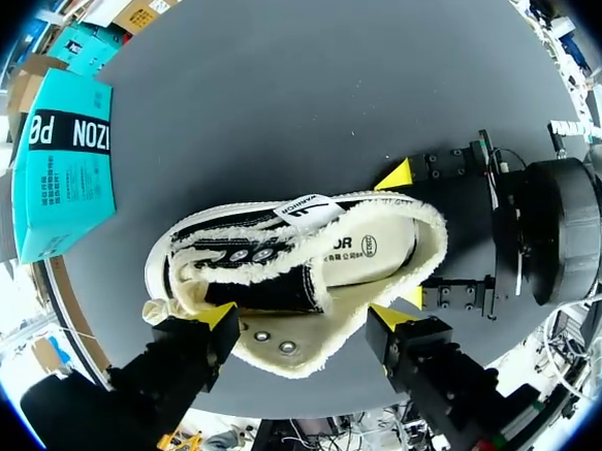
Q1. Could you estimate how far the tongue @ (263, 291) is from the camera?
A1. About 12.3 centimetres

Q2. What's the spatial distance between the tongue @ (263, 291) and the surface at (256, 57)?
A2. About 21.9 centimetres

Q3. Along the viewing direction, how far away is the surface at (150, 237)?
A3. About 21.5 centimetres

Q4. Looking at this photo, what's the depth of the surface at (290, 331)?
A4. About 11.9 centimetres

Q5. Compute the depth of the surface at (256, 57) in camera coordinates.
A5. About 17.2 centimetres

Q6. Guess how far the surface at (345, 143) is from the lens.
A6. About 17.4 centimetres

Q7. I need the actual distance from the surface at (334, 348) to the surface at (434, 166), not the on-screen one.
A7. About 13.8 centimetres

